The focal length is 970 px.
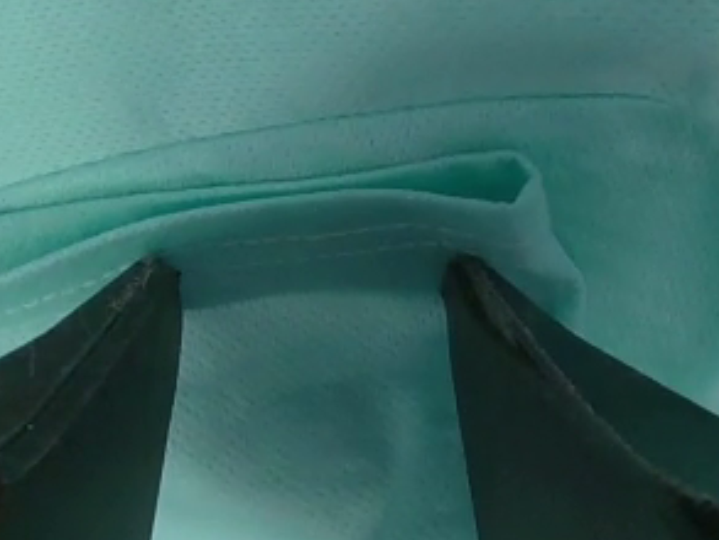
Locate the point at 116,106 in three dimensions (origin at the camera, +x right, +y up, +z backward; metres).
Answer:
(-0.036, 0.024, -0.141)

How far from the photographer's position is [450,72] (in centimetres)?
13.2

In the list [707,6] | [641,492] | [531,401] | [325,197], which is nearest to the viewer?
[641,492]

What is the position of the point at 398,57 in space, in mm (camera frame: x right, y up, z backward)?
(5, 29, -131)

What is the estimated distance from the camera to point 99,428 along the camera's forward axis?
0.099m

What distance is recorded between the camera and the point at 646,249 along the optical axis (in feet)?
0.473

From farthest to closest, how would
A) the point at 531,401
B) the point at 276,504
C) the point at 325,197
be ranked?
the point at 276,504 → the point at 325,197 → the point at 531,401

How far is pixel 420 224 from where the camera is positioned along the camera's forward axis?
0.141 meters

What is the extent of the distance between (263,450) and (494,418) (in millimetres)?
58

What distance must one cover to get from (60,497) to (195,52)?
0.229ft

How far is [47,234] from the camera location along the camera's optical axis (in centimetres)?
15.3

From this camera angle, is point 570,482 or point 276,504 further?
point 276,504

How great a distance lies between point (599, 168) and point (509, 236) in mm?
16

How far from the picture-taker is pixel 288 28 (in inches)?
5.09

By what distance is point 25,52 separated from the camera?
0.458ft

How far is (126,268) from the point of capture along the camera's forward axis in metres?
0.150

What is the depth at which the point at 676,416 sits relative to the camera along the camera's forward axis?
0.089 m

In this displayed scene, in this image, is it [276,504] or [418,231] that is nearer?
[418,231]

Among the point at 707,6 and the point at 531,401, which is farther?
the point at 707,6

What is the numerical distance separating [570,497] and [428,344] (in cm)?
7.0

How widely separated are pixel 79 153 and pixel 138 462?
0.052m

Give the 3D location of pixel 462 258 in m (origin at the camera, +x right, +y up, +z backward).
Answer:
(0.015, 0.002, -0.142)
